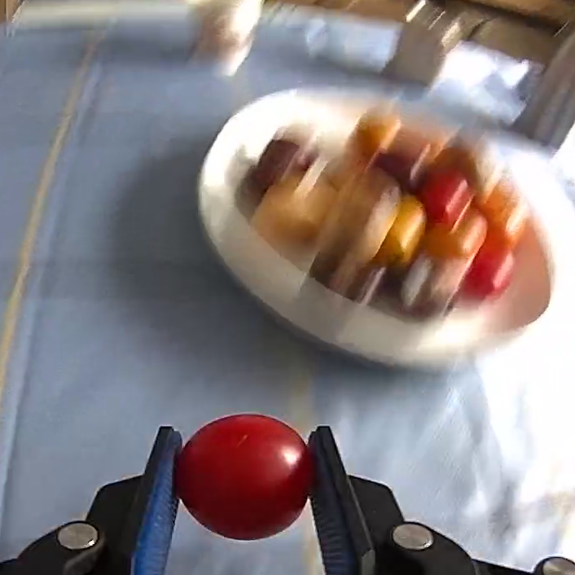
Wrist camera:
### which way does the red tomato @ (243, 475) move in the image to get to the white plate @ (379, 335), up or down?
up

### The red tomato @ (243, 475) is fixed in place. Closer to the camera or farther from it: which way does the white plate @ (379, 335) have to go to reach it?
closer

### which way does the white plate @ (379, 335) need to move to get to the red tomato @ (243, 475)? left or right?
left

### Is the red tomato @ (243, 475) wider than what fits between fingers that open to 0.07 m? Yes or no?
No.

